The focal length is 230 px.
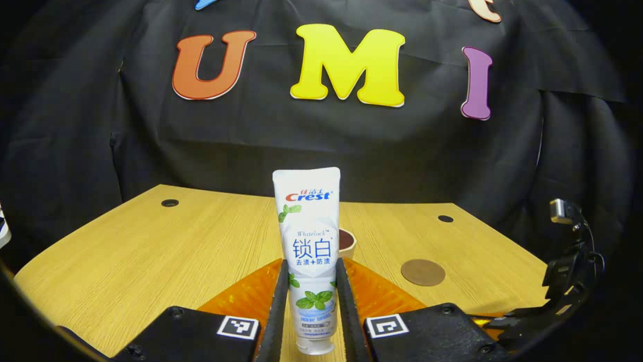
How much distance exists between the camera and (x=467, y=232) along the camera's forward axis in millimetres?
476

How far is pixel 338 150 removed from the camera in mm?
644

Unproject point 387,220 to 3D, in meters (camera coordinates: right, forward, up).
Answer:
(0.171, 0.546, -0.116)

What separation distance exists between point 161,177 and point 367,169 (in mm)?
699

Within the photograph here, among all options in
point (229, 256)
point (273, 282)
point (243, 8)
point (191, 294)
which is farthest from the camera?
point (243, 8)

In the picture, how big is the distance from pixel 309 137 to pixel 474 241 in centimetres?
55.4

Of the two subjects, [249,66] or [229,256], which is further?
[249,66]

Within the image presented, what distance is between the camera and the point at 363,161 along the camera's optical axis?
0.66 m

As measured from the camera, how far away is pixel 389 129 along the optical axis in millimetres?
629

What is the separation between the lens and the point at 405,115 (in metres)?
0.62

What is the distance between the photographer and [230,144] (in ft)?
2.02

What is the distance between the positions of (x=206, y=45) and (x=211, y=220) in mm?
611

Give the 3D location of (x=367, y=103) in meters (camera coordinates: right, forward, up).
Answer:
(0.136, 0.608, 0.257)

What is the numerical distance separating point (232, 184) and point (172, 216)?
25.6 centimetres

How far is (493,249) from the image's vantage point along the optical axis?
38.6 cm

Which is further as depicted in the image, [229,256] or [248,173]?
[248,173]

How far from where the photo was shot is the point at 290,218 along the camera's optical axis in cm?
12.5

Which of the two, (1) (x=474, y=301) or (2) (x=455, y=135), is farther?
(2) (x=455, y=135)

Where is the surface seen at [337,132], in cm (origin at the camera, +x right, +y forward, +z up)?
(4.8, 62.9, 15.9)

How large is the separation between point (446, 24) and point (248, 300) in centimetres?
98.1

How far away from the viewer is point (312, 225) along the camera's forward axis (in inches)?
4.95

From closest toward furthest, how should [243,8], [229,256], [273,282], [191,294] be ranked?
[273,282], [191,294], [229,256], [243,8]

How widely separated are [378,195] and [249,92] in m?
0.54
